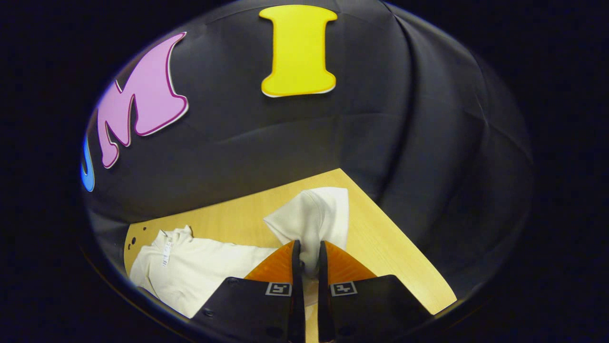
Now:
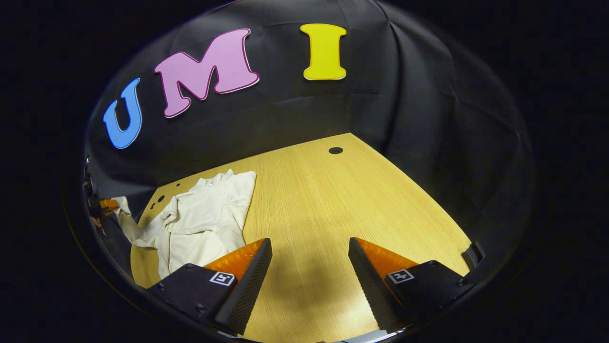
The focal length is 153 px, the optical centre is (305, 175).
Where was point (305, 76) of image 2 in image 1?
[265, 91]
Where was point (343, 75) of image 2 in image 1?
[331, 85]
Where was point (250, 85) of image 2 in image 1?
[176, 119]
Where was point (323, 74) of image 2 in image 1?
[297, 85]
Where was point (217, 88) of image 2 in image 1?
[138, 129]
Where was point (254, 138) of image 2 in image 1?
[205, 188]
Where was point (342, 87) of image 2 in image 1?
[329, 107]
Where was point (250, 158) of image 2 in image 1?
[212, 208]
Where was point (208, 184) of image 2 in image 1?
[167, 241]
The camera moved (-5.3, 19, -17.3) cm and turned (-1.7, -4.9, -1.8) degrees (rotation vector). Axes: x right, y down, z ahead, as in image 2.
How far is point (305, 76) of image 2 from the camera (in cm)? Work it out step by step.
Same point in image 1: (265, 91)
Lens distortion: too large to triangulate
Estimated depth ≈ 43.1 cm
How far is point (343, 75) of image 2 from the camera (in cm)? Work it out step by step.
Same point in image 1: (331, 85)
Lens distortion: too large to triangulate
Estimated depth ≈ 45.1 cm
